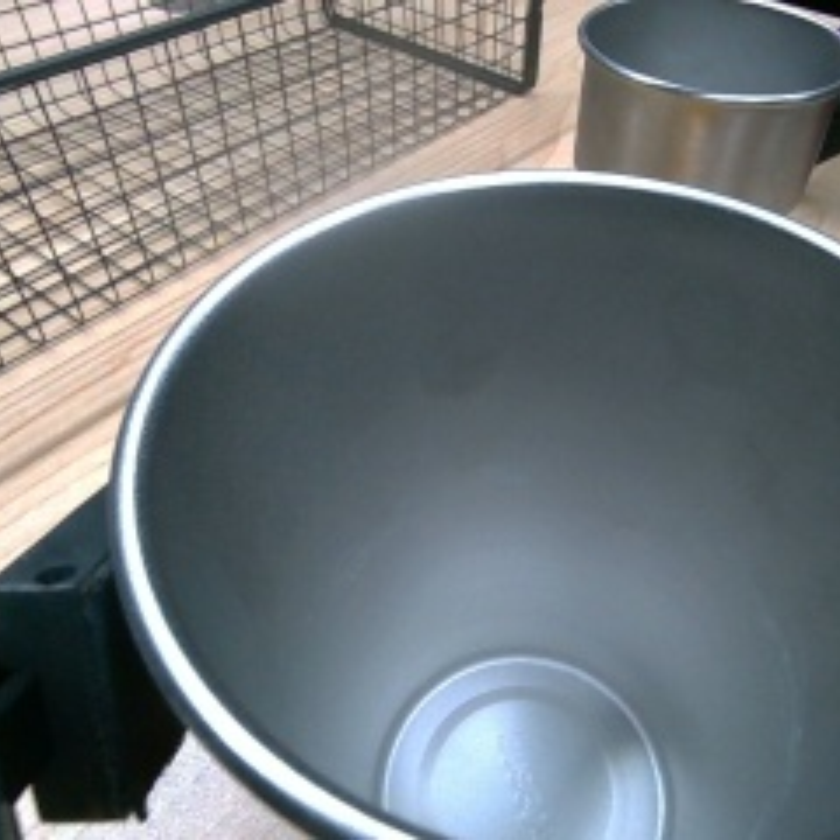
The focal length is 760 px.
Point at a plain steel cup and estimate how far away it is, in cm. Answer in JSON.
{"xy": [733, 106], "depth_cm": 18.7}
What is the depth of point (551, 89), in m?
0.38
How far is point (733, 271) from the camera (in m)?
0.09
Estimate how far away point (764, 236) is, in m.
0.08
